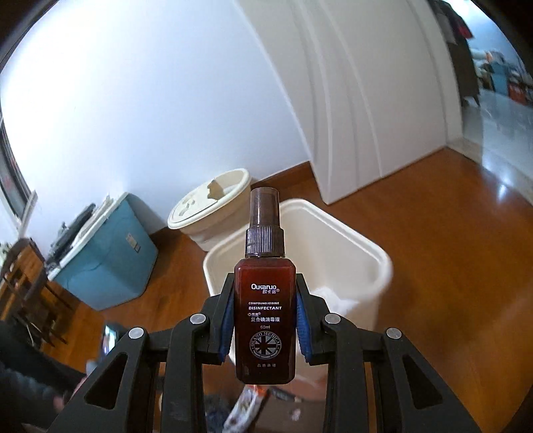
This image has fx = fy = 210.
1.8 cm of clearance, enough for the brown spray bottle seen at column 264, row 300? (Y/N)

N

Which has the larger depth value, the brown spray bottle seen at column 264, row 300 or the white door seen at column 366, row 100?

the white door

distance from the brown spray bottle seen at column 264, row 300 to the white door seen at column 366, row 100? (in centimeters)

roughly 74.8 cm

